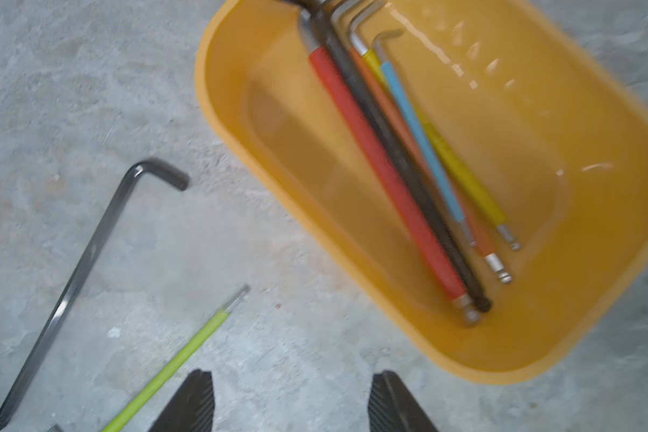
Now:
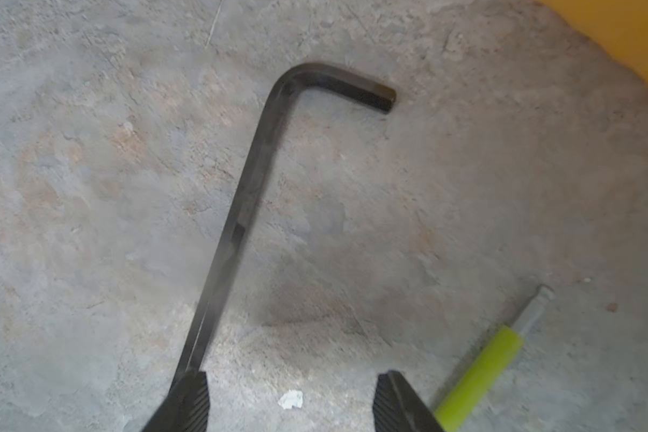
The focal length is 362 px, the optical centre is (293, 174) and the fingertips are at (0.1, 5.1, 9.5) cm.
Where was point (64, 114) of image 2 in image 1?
[25, 165]
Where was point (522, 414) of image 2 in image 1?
[228, 356]
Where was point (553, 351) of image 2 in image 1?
[247, 324]
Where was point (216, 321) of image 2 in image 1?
[81, 285]
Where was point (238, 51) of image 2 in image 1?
[118, 148]
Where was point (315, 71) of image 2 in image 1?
[152, 165]
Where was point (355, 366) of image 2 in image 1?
[149, 319]
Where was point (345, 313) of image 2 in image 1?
[149, 290]
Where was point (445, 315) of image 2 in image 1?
[198, 298]
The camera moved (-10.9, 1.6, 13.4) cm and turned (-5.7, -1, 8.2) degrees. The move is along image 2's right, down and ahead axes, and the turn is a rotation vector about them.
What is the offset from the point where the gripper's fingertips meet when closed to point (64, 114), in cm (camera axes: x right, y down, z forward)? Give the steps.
Match in image 1: (25, 165)
Lens distortion: small, but non-square pixels can throw off triangulation
Depth ≈ 14.4 cm
Right of the camera ≈ -9.1 cm
Down from the camera ≈ -2.2 cm
From the fingertips = (right, down, depth) - fingertips = (-9.1, -2.2, 14.4) - (0.1, 5.1, 9.5) = (-9.2, -7.3, 4.9) cm
Between the fingers? no
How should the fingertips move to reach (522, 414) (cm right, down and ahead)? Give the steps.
Match in image 1: (228, 356)
Lens distortion: small
With the camera's turn undone = (228, 356) rotated by (5.7, 1, -8.2) degrees = (260, 319)
Shift in x = 260 - 522 = -262 px
Pixels from centre = 260 - 293 = -33 px
Depth = (focal length × move right - pixels from centre × move ahead) / shift = (362 × (-10.9) - (-33) × 13.4) / (-262) = (-3945.8 - (-442.2)) / (-262) = -3503.6 / (-262) = 13.4 cm
Right of the camera ≈ 8.5 cm
Down from the camera ≈ 8.3 cm
From the fingertips = (right, down, depth) - fingertips = (8.5, 8.3, 13.4) - (0.1, 5.1, 9.5) = (8.4, 3.2, 3.9) cm
Between the fingers? no
